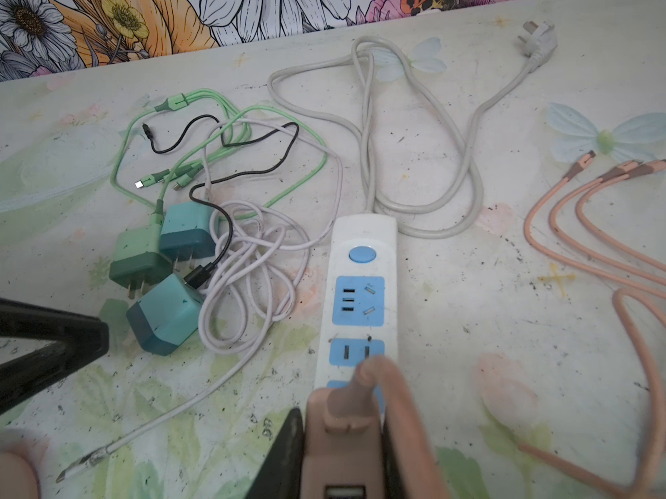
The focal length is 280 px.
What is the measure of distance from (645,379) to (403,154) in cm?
24.3

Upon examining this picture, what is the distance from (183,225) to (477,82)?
1.156 ft

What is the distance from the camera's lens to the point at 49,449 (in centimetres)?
20.1

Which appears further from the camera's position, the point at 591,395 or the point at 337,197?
the point at 337,197

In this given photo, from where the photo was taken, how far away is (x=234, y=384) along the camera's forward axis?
203mm

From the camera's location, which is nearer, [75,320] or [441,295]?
[75,320]

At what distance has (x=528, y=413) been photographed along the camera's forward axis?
0.163m

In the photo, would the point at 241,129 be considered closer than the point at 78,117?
Yes

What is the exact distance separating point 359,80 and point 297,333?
1.039ft

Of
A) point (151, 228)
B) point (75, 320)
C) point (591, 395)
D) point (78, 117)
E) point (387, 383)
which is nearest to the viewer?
point (387, 383)

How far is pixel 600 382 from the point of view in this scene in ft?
0.541

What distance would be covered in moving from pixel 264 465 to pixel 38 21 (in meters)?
0.780

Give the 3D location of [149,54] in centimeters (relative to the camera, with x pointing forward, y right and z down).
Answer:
(54.6, -33.5, -33.5)

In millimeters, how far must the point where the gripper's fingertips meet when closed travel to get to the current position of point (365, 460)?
20

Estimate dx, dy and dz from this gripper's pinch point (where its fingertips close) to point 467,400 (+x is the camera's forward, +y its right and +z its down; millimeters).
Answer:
(80, 84, 36)

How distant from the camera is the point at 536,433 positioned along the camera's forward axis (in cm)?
15.7

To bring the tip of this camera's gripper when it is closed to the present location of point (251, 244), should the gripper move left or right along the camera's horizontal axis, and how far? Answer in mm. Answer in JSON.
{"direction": "left", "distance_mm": 68}

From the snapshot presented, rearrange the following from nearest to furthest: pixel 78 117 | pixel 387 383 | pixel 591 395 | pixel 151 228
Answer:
pixel 387 383 < pixel 591 395 < pixel 151 228 < pixel 78 117

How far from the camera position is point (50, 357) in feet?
0.414

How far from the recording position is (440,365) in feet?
0.608

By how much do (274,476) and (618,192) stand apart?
0.319 meters

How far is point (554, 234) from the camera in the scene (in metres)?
0.220

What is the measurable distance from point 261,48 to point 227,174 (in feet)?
0.849

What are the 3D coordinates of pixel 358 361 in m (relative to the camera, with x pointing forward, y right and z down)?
(0.168, 0.015, 0.064)

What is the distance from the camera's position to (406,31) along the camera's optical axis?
0.419m

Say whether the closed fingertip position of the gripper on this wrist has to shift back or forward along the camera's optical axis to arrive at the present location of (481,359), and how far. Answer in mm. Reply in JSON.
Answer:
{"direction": "forward", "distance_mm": 91}

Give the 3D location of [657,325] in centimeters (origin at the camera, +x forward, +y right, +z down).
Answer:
(17.5, 21.6, 4.7)
